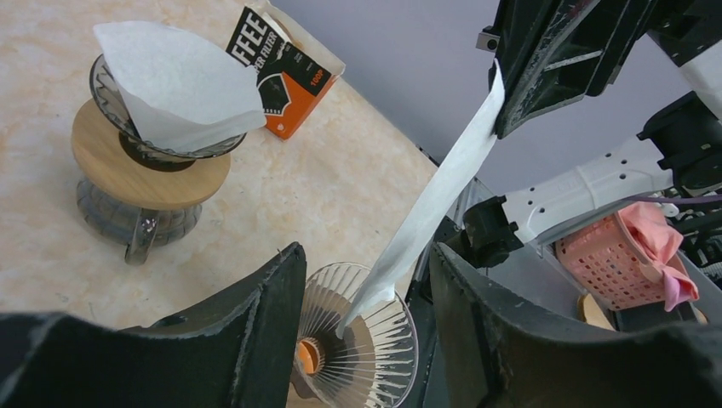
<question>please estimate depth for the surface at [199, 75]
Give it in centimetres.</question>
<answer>28.1 centimetres</answer>
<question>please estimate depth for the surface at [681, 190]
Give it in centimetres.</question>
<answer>43.5 centimetres</answer>
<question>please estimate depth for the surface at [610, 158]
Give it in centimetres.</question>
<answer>46.8 centimetres</answer>
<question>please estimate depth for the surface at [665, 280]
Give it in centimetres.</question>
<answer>80.1 centimetres</answer>
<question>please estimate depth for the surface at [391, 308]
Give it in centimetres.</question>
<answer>27.0 centimetres</answer>
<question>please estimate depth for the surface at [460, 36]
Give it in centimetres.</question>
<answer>71.1 centimetres</answer>
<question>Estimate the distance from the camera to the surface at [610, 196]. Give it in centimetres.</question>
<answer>46.4 centimetres</answer>
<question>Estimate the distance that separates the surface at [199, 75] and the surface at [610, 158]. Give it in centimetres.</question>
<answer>48.1 centimetres</answer>
